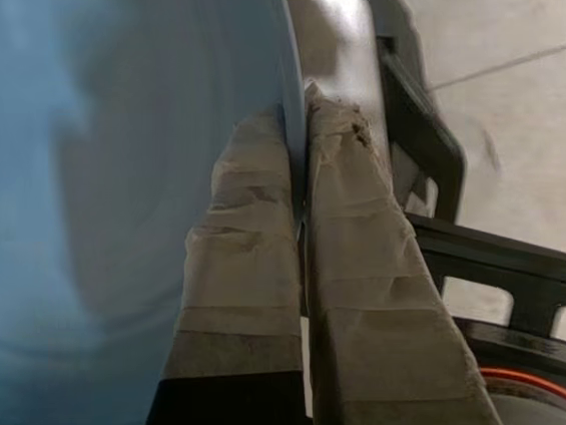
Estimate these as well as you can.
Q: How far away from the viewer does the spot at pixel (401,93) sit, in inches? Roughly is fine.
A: 18 inches.
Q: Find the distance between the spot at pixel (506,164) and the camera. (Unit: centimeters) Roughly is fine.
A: 68 centimeters.
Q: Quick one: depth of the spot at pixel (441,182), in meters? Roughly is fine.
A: 0.47 meters.
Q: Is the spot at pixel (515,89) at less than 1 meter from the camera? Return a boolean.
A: True
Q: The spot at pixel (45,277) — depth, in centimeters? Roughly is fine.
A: 20 centimeters.
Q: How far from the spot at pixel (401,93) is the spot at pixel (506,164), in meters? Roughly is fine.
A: 0.27 meters.
